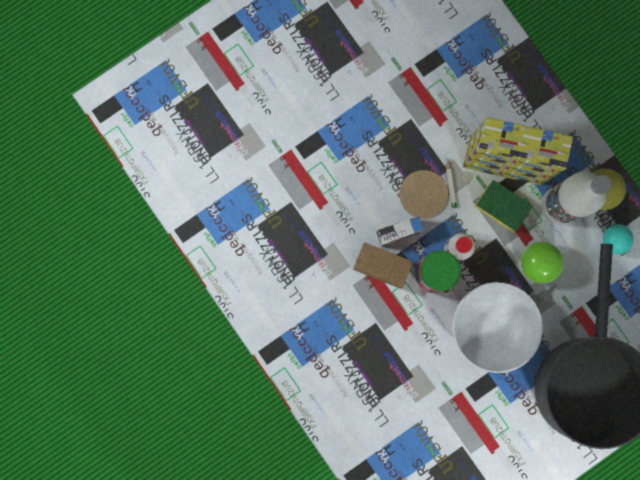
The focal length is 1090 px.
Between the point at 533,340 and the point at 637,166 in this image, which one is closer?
the point at 533,340

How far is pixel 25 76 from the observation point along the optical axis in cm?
273.1

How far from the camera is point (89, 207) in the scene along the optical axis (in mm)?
2704

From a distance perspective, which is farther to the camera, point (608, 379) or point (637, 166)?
point (637, 166)

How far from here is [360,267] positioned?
2.017m

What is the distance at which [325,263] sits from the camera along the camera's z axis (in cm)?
207.7

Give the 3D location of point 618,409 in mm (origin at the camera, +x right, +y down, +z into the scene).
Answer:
(562, 319, 2052)

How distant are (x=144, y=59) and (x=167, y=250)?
27.49 inches

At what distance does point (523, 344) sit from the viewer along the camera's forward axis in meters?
2.042

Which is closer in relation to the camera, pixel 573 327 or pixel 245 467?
pixel 573 327

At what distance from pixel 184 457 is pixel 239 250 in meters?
0.789

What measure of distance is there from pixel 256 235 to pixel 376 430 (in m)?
0.433

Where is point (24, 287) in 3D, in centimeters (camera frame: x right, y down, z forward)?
(-72.9, 11.7, 268.7)

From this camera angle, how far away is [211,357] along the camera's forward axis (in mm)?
2675

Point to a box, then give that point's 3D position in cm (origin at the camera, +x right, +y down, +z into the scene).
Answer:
(400,231), at (14.9, -1.6, 201.4)

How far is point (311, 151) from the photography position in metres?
2.095

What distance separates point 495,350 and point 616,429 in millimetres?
270

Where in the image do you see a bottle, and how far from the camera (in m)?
[575,198], 1.875 m

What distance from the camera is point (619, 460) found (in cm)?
265.8
